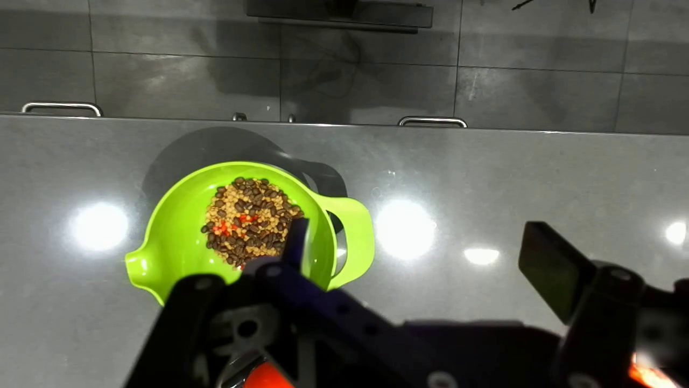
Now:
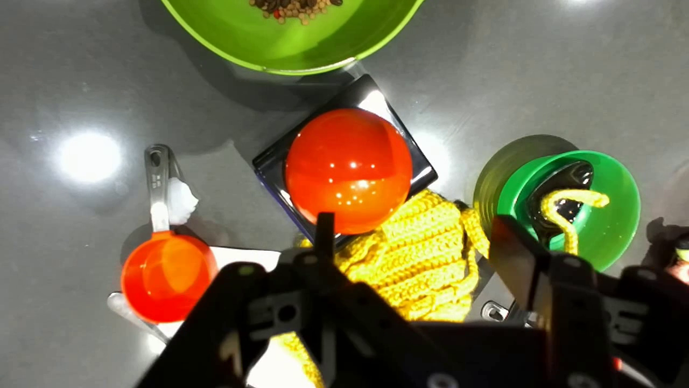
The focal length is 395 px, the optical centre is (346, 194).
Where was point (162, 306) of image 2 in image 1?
out of view
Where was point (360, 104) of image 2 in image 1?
hidden
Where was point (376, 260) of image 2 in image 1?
out of view
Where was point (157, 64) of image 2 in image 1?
hidden
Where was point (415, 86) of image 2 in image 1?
hidden
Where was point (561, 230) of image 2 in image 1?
out of view
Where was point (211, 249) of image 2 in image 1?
out of view
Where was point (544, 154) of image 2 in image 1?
hidden
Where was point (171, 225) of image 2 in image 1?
out of view
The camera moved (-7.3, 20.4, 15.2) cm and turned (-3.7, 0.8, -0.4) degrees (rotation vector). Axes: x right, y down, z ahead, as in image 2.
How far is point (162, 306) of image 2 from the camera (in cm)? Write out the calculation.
Match in image 1: out of view, so can't triangulate
Depth by eye ≈ 35.3 cm
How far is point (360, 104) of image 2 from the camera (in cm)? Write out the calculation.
Match in image 1: hidden, so can't triangulate
Depth by eye ≈ 27.4 cm
